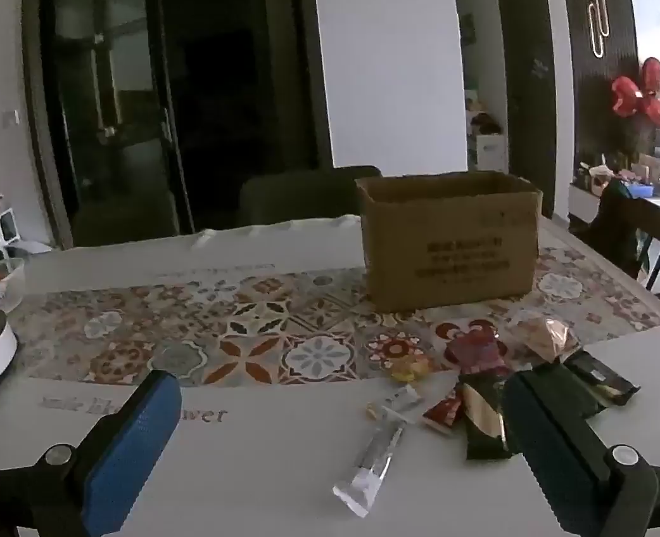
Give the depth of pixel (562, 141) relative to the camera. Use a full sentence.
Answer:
From the viewpoint of this photo, pixel (562, 141) is 239 cm away.
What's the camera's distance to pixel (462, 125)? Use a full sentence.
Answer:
Pixel (462, 125) sits 154 cm from the camera.
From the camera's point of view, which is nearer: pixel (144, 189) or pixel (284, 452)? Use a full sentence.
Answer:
In this photo, of pixel (144, 189) and pixel (284, 452), the one closer to the camera is pixel (284, 452).
